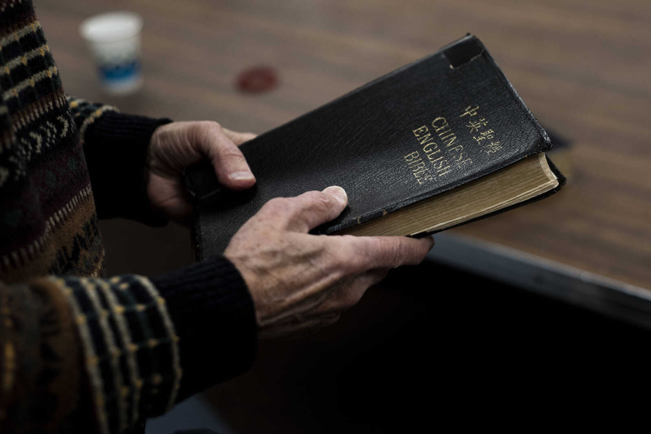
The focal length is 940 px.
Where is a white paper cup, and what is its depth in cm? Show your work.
Location: (116, 49)
Edge pixels: (107, 13), (126, 93)
Apparent size = √((126 - 107)² + (93 - 13)²) = 82 px
Real size ≈ 8.5 cm
Depth = focal length × real size / apparent size = 940 × 8.5 / 82 = 97.4 cm
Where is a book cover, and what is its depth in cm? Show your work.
Location: (388, 144)
Edge pixels: (196, 217), (519, 97)
Apparent size = √((519 - 196)² + (217 - 97)²) = 345 px
Real size ≈ 21.1 cm
Depth = focal length × real size / apparent size = 940 × 21.1 / 345 = 57.5 cm
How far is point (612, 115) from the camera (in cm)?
87.2
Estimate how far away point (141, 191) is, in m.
0.672
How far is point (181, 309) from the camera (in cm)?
48.4
